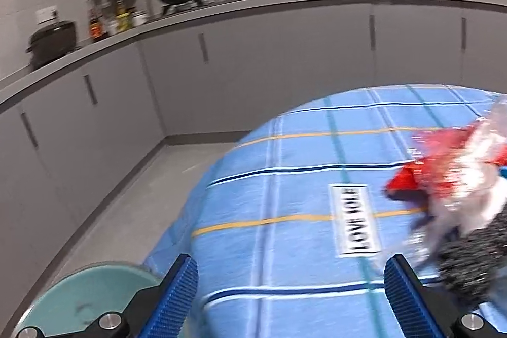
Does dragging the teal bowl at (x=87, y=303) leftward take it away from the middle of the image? Yes
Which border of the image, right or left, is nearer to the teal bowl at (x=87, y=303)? Left
